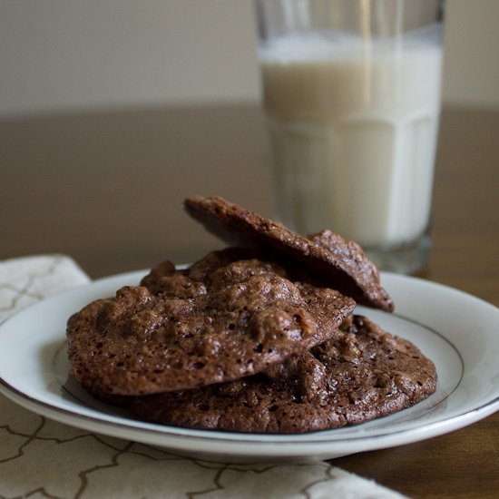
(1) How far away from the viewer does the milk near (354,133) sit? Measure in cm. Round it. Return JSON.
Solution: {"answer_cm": 45}
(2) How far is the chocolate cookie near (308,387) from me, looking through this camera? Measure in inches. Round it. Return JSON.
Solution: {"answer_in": 12}
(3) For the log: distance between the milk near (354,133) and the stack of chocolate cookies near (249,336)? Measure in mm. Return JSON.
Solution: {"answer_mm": 181}
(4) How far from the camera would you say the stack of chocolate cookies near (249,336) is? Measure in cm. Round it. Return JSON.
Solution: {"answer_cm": 29}
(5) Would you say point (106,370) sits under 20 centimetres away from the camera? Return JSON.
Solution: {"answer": false}
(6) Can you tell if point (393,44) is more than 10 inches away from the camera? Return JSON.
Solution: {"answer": true}
